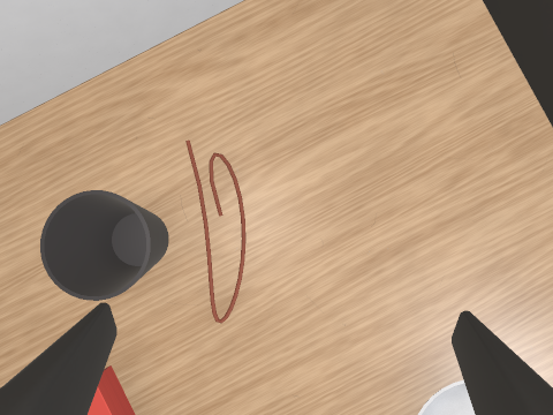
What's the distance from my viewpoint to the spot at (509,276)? 0.384 m, roughly.
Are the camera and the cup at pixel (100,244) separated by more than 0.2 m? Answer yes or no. yes
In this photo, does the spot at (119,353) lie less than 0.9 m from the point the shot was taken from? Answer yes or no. yes
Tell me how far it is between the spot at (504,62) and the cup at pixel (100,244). The distance is about 0.428 m.
